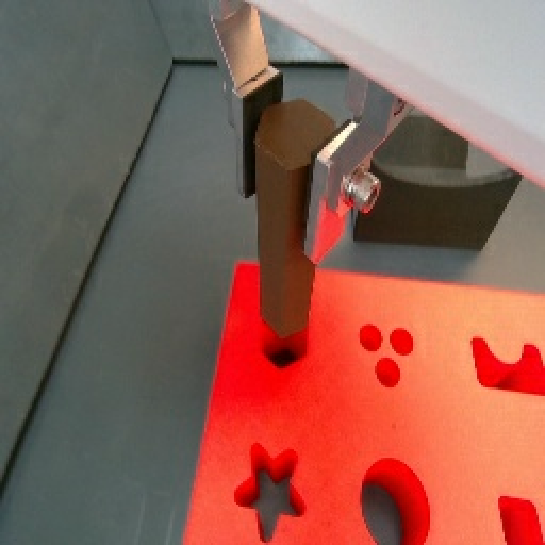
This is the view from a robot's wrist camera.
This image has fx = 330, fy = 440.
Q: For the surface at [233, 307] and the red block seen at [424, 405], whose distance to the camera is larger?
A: the surface at [233, 307]
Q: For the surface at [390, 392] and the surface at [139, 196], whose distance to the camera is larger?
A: the surface at [139, 196]
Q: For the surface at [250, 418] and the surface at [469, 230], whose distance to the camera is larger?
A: the surface at [469, 230]
